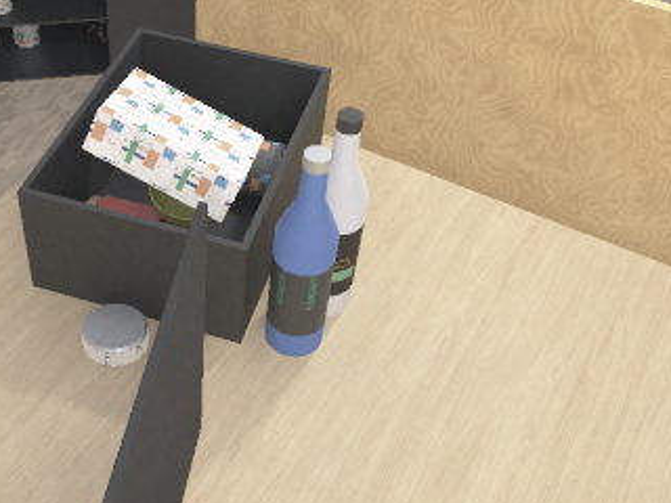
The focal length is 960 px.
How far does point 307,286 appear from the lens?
1146 mm

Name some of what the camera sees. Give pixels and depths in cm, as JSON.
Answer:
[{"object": "box", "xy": [172, 143], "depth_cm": 118.2}, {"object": "bottle", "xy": [302, 263], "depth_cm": 111.8}, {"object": "can", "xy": [116, 334], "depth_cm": 118.2}]

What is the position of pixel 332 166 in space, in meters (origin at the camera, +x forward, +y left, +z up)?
(1.150, 0.005, 0.100)

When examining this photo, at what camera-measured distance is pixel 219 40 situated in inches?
69.99

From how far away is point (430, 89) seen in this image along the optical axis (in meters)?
1.640

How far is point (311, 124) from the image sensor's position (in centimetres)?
136.0

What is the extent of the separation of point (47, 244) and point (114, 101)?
0.202 meters

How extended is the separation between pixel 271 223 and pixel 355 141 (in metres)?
0.181

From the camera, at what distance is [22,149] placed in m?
2.627

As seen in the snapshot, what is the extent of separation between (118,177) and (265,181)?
236 millimetres

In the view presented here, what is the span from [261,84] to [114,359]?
0.498 meters

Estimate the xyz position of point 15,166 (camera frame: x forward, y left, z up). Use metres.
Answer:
(2.574, 0.879, 0.238)

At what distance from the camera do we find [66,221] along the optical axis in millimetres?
1167

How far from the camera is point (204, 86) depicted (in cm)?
147.2

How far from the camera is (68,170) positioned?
4.180 feet
